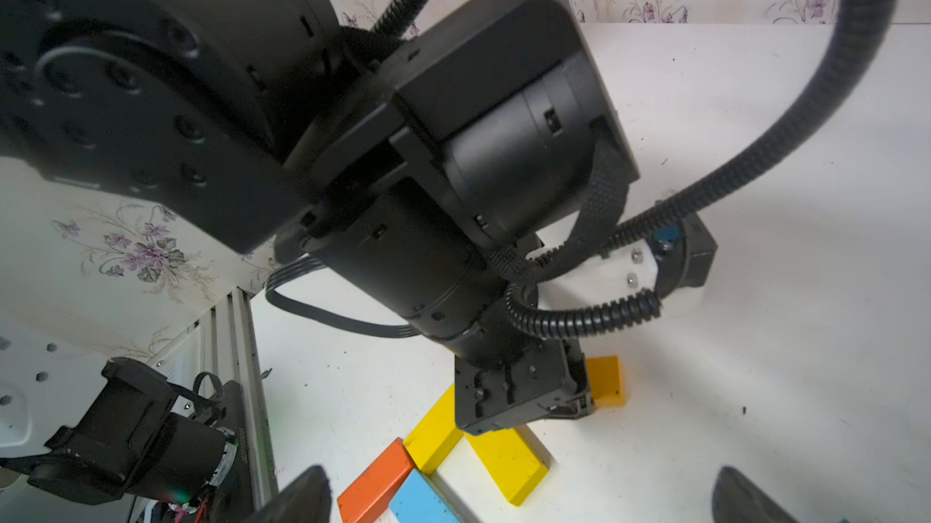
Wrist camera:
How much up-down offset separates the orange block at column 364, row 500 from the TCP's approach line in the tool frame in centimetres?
18.0 cm down

